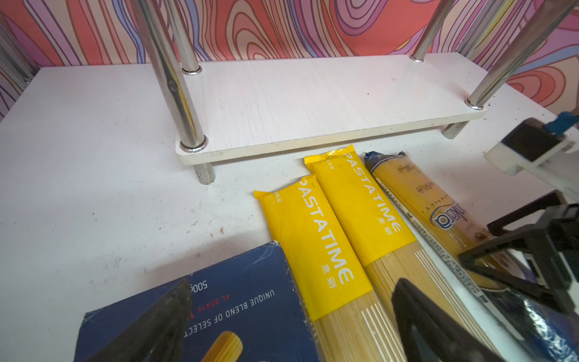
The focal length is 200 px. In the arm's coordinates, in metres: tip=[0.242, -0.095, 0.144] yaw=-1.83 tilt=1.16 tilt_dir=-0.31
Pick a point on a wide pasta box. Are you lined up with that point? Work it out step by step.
Wide pasta box: at (248, 317)
Going straight down, the gripper lands at: (279, 316)
Gap right in the image ≈ -0.022 m
Gap up in the image ≈ -0.001 m
Image right, in the arm's axes = (cos(yaw), sin(yaw)) = (cos(-1.83), sin(-1.83)) = (-0.256, -0.967)
Image up, in the arm's axes = (-sin(yaw), cos(yaw)) = (0.967, -0.256)
Move = gap right × image right + gap up × image up = -0.022 × (-0.256, -0.967) + (-0.001) × (0.967, -0.256) = (0.005, 0.022) m
New position = tip + move = (0.242, -0.095) + (0.005, 0.022) = (0.247, -0.073) m
Length of the move = √(0.005² + 0.022²) = 0.023 m
Lined up (within 0.02 m)? 0.023 ≥ 0.02, so no
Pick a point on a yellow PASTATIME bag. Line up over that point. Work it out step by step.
Yellow PASTATIME bag: at (332, 281)
Going straight down, the gripper lands at: (279, 316)
Gap right in the image ≈ 0.056 m
Gap up in the image ≈ 0.035 m
Image right, in the arm's axes = (cos(yaw), sin(yaw)) = (cos(-1.83), sin(-1.83)) = (-0.256, -0.967)
Image up, in the arm's axes = (-sin(yaw), cos(yaw)) = (0.967, -0.256)
Move = gap right × image right + gap up × image up = 0.056 × (-0.256, -0.967) + 0.035 × (0.967, -0.256) = (0.020, -0.063) m
New position = tip + move = (0.242, -0.095) + (0.020, -0.063) = (0.262, -0.158) m
Length of the move = √(0.020² + (-0.063)²) = 0.066 m
Already lined up (within 0.02 m)? 0.066 ≥ 0.02, so no
